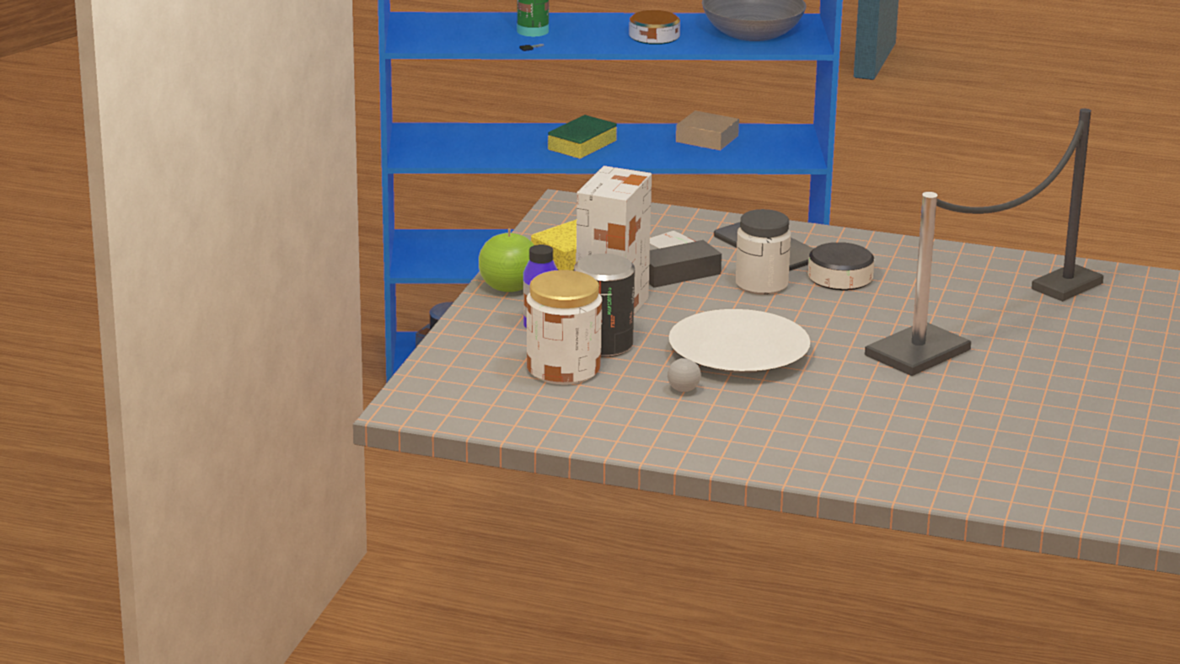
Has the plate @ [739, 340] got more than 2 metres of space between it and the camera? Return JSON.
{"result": true}
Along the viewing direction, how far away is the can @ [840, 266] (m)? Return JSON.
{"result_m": 3.3}
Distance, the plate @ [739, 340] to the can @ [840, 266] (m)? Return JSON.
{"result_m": 0.2}
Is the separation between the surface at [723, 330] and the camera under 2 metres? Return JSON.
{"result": false}
